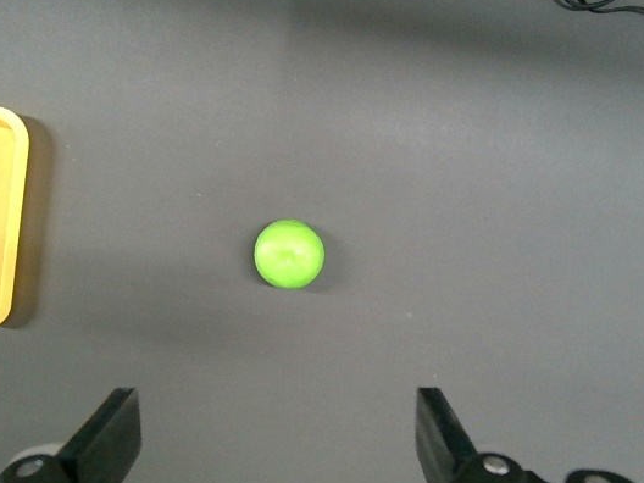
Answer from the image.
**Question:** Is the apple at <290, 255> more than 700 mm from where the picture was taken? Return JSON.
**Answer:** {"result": false}

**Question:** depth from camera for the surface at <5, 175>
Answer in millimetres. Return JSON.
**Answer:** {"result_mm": 543}

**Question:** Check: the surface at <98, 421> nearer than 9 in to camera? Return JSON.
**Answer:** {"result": true}

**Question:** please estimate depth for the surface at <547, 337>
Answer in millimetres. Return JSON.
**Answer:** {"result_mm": 589}

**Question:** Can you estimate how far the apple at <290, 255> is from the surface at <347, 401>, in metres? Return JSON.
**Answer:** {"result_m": 0.226}

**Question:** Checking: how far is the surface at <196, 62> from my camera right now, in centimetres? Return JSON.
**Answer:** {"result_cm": 52.8}

